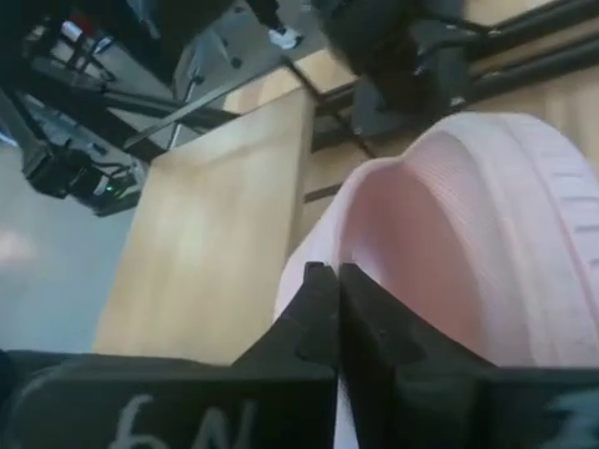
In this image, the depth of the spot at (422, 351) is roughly 2.5 inches.
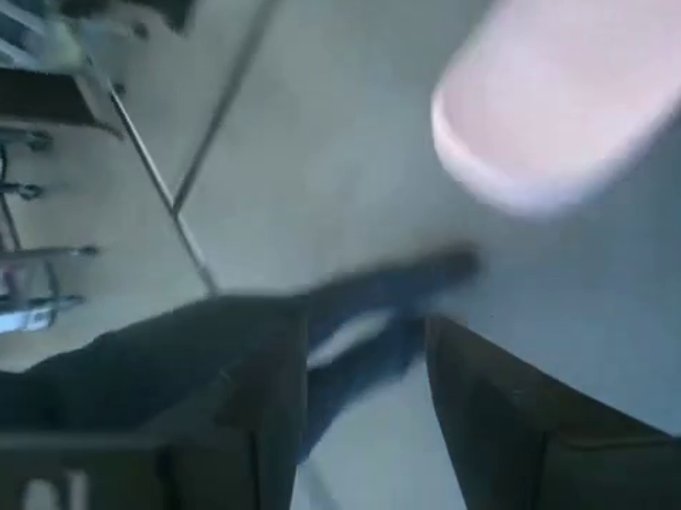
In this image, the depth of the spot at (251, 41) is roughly 62.3 inches.
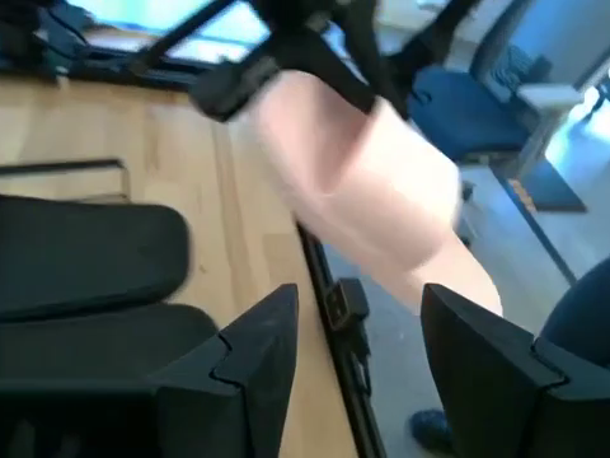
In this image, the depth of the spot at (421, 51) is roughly 28.1 inches.
